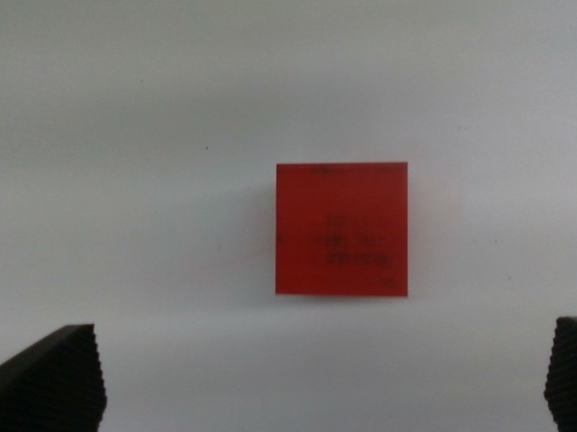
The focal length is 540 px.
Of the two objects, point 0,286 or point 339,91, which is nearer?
point 339,91

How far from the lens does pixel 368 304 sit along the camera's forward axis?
0.256 meters

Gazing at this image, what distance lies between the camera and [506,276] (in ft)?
0.813

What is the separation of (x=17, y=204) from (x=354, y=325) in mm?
178

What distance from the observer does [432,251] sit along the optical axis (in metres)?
0.252

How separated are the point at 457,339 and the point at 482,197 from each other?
0.220ft

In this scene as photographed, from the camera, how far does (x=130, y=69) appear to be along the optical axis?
0.271m

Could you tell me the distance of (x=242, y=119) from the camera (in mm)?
264

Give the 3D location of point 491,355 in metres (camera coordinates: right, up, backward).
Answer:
(0.094, -0.065, -0.249)

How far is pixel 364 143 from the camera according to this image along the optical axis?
0.840 ft

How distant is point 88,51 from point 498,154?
0.204m

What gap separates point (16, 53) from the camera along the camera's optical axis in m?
0.280

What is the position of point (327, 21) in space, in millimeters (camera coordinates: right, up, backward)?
(19, 93, -258)

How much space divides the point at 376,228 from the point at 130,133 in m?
0.136

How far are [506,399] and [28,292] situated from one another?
0.237 metres

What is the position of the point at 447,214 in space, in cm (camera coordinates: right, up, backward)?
(7.4, 0.1, -25.1)

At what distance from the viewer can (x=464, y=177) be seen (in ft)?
0.821

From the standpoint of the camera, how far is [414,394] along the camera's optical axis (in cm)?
25.5

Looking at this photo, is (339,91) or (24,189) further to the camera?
(24,189)

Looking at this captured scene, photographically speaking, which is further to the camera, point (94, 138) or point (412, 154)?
point (94, 138)

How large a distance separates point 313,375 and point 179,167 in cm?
11.9
